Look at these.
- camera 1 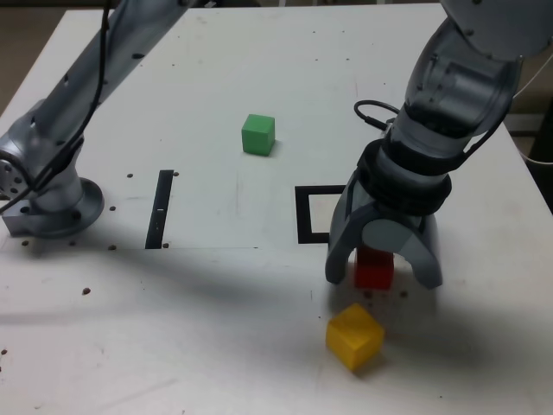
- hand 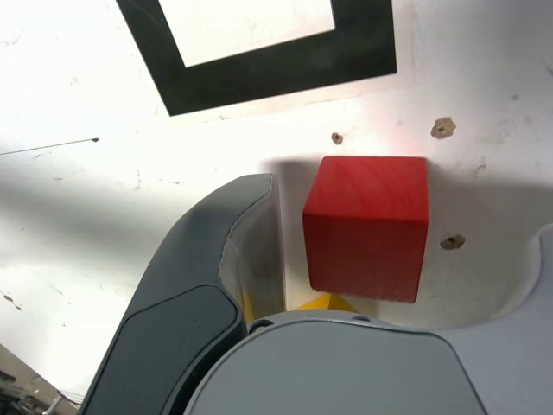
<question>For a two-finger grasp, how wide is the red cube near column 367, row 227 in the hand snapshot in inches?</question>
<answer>1.5</answer>
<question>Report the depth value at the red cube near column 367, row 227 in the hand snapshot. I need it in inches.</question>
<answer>4.2</answer>
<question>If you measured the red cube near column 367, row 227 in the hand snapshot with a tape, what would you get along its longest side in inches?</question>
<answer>2.1</answer>
